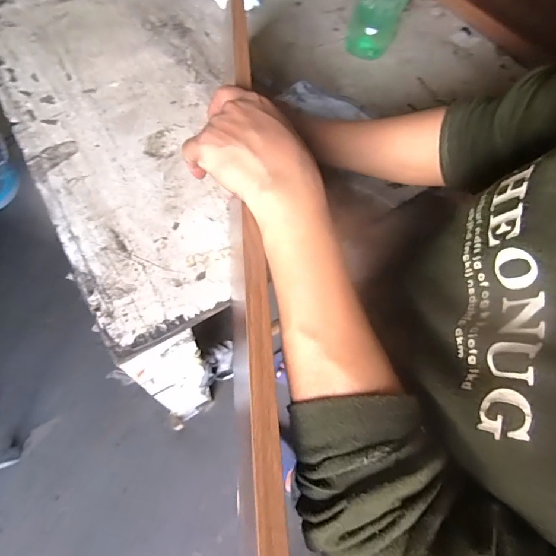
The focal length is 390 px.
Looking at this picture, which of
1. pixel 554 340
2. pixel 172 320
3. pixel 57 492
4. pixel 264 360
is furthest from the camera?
pixel 57 492

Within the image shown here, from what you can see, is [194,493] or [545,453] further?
[194,493]

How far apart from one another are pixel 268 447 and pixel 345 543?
55mm

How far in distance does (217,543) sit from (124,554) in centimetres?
25.0

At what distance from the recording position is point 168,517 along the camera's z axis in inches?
43.81

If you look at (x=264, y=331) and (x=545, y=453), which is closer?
(x=545, y=453)

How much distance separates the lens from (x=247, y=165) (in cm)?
25.1

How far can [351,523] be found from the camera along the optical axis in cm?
20.3

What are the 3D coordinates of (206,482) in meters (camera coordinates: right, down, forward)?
(-0.210, 0.572, 1.158)

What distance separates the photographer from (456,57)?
0.775 metres

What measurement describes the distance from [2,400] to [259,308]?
129.3cm

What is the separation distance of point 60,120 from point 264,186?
0.534 metres

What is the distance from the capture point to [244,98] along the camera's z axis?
0.918 feet

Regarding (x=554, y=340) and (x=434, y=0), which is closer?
(x=554, y=340)

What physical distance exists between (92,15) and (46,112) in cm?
27.5

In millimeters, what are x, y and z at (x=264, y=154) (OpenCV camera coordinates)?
(-10, -83, 251)

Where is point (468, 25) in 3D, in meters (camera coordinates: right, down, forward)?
(0.402, -0.540, 0.816)

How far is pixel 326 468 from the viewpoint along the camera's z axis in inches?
8.58

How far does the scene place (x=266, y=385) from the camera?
0.229 meters

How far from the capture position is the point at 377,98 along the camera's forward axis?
27.00 inches

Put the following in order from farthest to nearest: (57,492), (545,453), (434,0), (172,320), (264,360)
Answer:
1. (57,492)
2. (434,0)
3. (172,320)
4. (264,360)
5. (545,453)

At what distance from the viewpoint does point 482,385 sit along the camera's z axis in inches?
8.40

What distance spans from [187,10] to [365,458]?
2.839 feet
